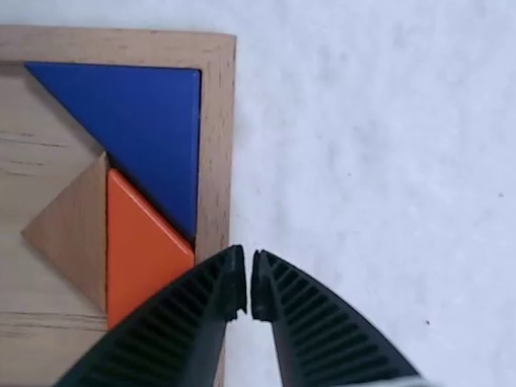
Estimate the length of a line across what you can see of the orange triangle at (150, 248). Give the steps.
Physical span ≈ 2.5 cm
Opposite edges: (107, 248), (193, 249)
Span in the image = √((193 − 107)² + (249 − 248)²) = 86 px
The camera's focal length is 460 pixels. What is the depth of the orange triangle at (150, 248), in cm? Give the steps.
Distance from the camera = focal length × physical span / span in the image = 460 × 2.5 / 86 = 13.4 cm
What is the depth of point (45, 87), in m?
0.130
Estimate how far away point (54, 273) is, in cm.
14.3
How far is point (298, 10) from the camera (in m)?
0.136
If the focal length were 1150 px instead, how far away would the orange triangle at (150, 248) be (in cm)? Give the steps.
Distance from the camera = focal length × physical span / span in the image = 1150 × 2.5 / 86 = 33.4 cm
